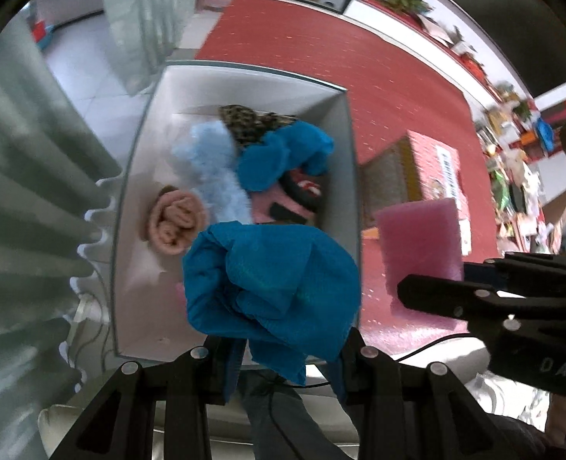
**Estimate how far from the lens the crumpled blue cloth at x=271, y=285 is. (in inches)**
~2.7 inches

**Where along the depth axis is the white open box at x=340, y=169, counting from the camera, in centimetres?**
~23.6 centimetres

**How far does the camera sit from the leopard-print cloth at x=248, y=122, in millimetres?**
~255 millimetres

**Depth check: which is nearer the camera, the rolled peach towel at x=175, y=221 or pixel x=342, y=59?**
the rolled peach towel at x=175, y=221

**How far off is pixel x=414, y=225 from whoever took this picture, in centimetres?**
~10.4 centimetres

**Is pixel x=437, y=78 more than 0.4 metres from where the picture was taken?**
yes

